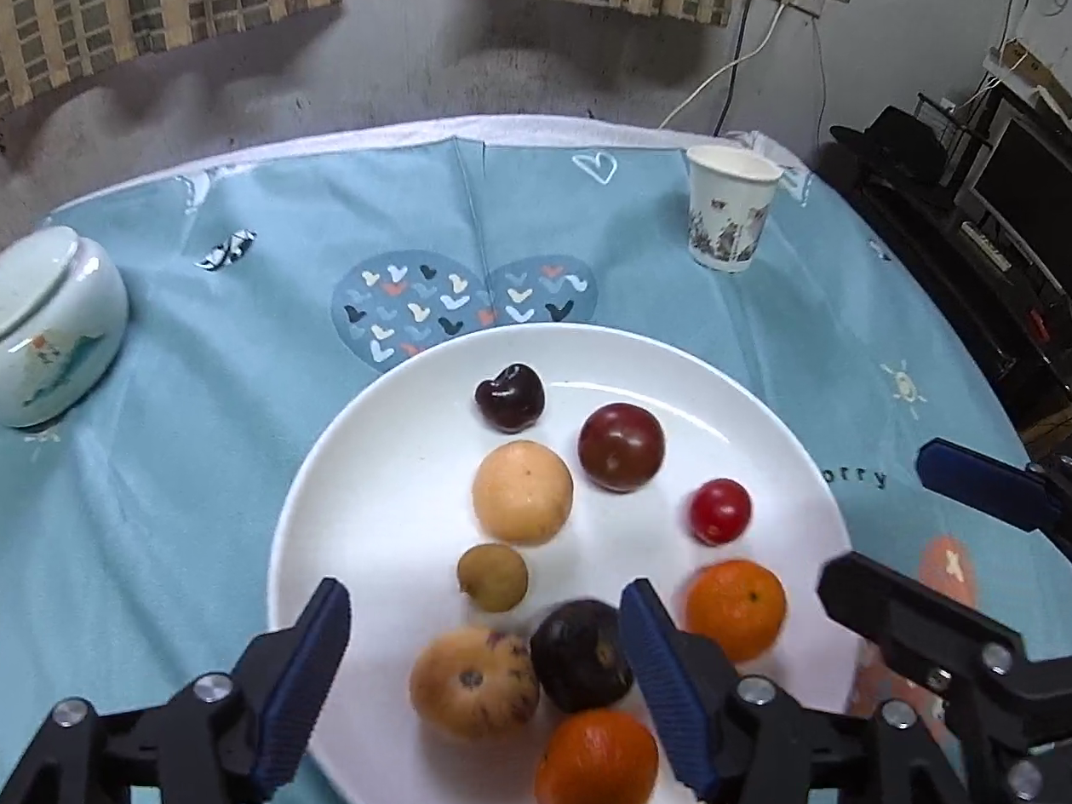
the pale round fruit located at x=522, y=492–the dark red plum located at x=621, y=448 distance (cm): 4.8
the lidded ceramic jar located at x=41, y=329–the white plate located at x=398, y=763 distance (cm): 29.0
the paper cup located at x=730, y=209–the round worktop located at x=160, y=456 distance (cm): 38.8
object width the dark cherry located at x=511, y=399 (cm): 3.2
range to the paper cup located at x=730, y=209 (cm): 30.4
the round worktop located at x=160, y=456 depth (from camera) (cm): 24.4
